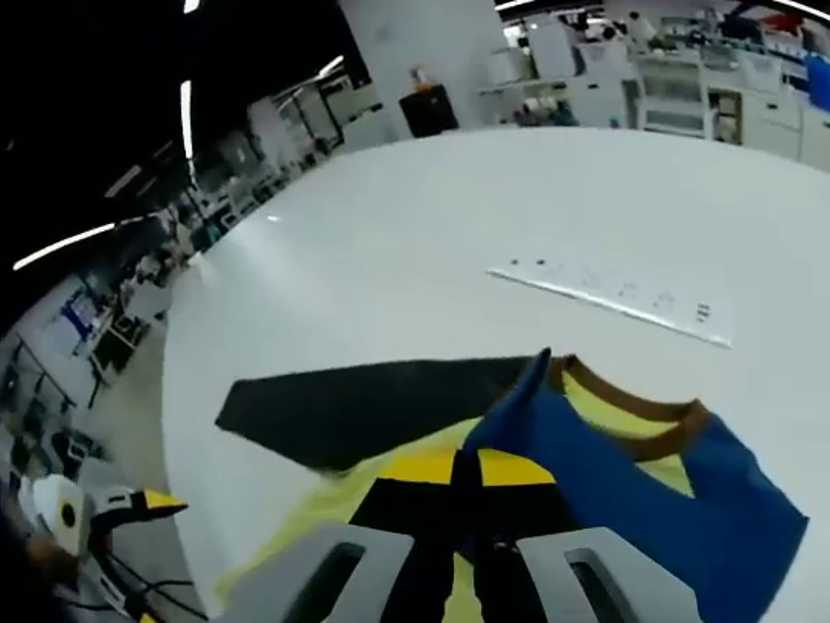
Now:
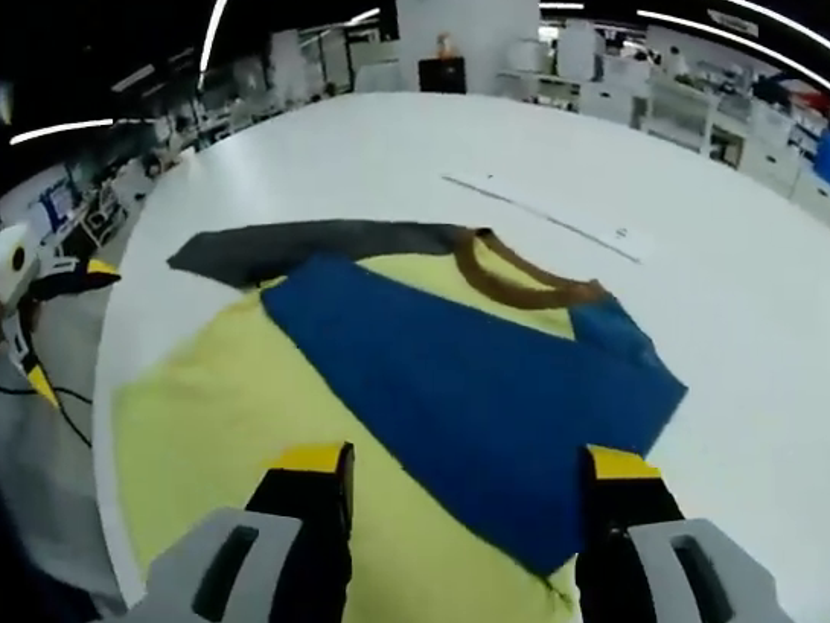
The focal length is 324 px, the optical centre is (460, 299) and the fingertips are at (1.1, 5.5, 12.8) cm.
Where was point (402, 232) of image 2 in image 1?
[478, 378]
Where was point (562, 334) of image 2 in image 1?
[681, 489]
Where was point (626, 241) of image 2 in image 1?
[710, 322]
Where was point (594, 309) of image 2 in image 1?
[704, 445]
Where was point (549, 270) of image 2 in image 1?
[646, 396]
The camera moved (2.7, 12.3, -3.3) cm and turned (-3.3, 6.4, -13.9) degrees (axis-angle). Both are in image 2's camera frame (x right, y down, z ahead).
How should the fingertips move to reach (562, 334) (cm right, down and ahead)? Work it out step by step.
In image 1: (681, 489)
Lens distortion: too large to triangulate
Depth by eye ≈ 21.7 cm
Right of the camera ≈ 7.1 cm
Down from the camera ≈ 2.4 cm
Offset = (right, down, depth) − fingertips = (7.1, 2.4, 21.7) − (1.1, 5.5, 12.8) = (6.0, -3.1, 8.9) cm
If I closed now, would that point be between the fingertips? no
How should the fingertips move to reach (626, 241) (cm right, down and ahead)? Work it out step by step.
In image 1: (710, 322)
Lens distortion: too large to triangulate
Depth by eye ≈ 30.6 cm
Right of the camera ≈ 17.6 cm
Down from the camera ≈ -6.1 cm
Offset = (right, down, depth) − fingertips = (17.6, -6.1, 30.6) − (1.1, 5.5, 12.8) = (16.5, -11.6, 17.8) cm
If I closed now, would that point be between the fingertips? no
